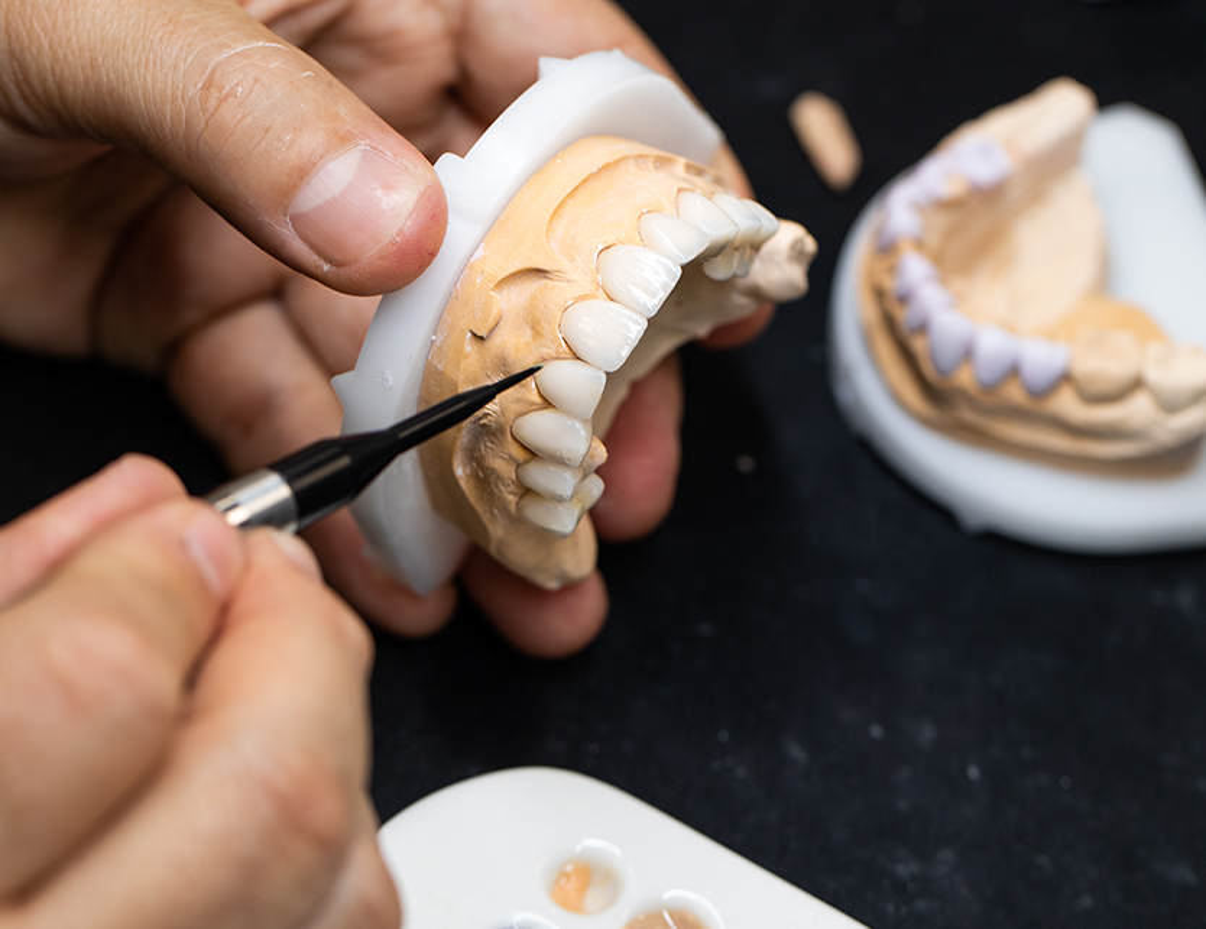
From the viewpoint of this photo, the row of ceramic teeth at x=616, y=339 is 6 in away.
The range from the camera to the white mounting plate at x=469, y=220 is 6 in.
